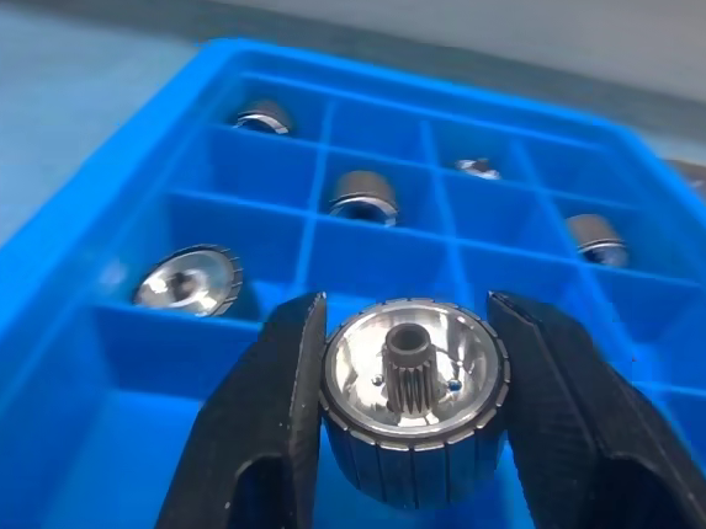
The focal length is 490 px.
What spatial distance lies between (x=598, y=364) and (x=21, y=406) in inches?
4.20

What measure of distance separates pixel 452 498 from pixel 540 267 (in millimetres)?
111

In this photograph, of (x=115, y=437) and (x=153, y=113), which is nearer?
(x=115, y=437)

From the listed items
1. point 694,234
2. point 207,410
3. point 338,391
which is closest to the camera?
point 207,410

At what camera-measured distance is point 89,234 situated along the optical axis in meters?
0.12

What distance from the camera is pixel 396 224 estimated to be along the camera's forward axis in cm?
19.7

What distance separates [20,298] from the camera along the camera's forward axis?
94mm

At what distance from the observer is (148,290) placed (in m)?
0.14

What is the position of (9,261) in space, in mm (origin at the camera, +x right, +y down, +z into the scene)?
(-73, -1, 101)

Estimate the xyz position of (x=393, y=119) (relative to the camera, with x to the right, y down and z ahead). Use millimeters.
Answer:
(22, -77, 257)

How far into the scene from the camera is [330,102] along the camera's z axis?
9.96 inches

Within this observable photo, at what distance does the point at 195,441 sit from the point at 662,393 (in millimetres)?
128

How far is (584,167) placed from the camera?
260 mm

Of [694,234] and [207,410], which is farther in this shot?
[694,234]

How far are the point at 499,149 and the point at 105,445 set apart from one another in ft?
0.75

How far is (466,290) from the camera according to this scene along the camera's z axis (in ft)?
0.51

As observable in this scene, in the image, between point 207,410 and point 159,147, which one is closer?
point 207,410

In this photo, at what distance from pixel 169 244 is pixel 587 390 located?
0.14 m

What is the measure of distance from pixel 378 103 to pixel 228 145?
3.49 inches

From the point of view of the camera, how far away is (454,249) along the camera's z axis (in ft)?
0.56

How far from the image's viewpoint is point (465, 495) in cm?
9.0

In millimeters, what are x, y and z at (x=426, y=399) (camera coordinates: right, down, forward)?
(13, 24, 85)

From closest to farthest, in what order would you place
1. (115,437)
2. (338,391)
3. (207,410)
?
1. (207,410)
2. (338,391)
3. (115,437)
